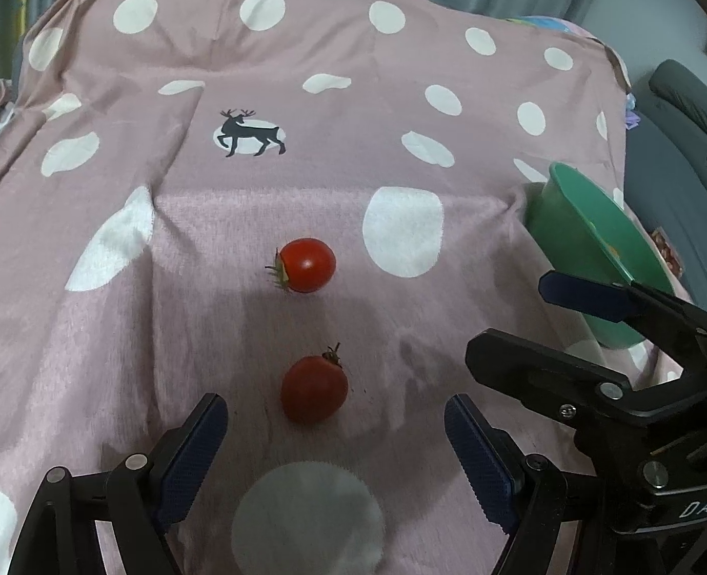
Prompt: Could you estimate how far pixel (86, 211) is from the camera?
Response: Approximately 162 millimeters

Prompt: Could you estimate how far pixel (365, 151) is from the camera?
Response: Approximately 291 millimeters

Prompt: Could you estimate how far pixel (536, 461) is from the camera?
Response: Approximately 66 millimeters

Prompt: Could you estimate how far pixel (429, 460) is from the camera?
Response: Approximately 136 millimeters

Prompt: Could you estimate how far pixel (309, 302) is from the camera?
Response: Approximately 172 millimeters

Prompt: Could you estimate how far pixel (81, 206) is from the camera?
Response: Approximately 162 millimeters

